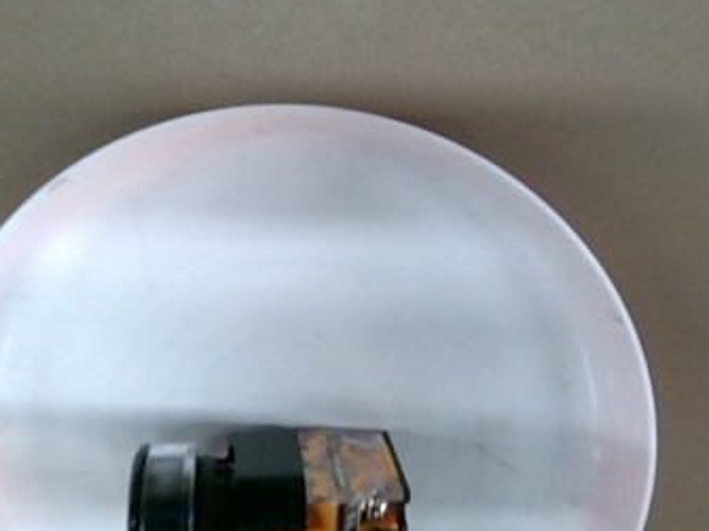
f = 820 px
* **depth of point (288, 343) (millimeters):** 218
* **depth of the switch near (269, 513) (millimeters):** 192
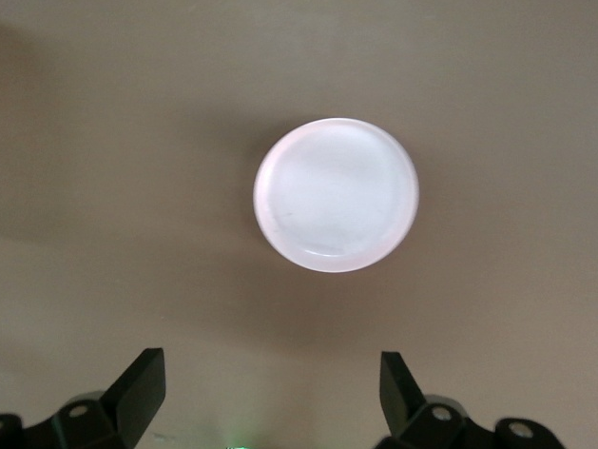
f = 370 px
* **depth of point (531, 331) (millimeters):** 499
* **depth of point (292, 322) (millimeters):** 509
